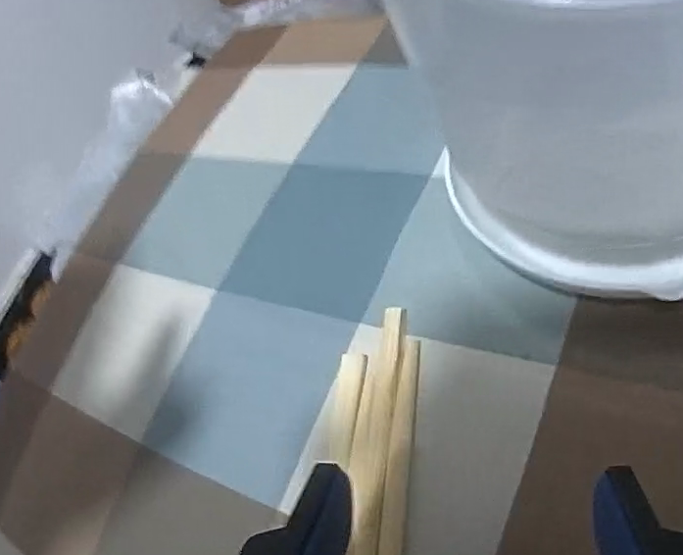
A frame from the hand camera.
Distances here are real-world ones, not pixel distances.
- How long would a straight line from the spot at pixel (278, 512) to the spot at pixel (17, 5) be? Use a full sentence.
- In the real scene, the spot at pixel (278, 512) and the spot at pixel (17, 5) are separated by 985 mm, point to point.
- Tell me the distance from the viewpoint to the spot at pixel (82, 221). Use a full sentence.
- The camera sees the spot at pixel (82, 221) at a depth of 829 mm.
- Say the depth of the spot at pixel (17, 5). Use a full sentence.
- The range from the camera to the spot at pixel (17, 5) is 818 mm.
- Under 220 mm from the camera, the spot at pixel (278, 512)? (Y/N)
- Y.
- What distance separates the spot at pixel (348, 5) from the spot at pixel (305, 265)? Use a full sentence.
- The 3D distance between the spot at pixel (348, 5) and the spot at pixel (305, 265) comes to 881 mm.
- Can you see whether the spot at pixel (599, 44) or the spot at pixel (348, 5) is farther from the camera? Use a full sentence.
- Of the two, the spot at pixel (599, 44) and the spot at pixel (348, 5), the farther is the spot at pixel (348, 5).
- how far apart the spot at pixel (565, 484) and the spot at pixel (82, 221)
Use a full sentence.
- The actual distance between the spot at pixel (565, 484) and the spot at pixel (82, 221) is close to 831 mm.
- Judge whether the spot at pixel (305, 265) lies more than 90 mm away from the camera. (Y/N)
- Y.
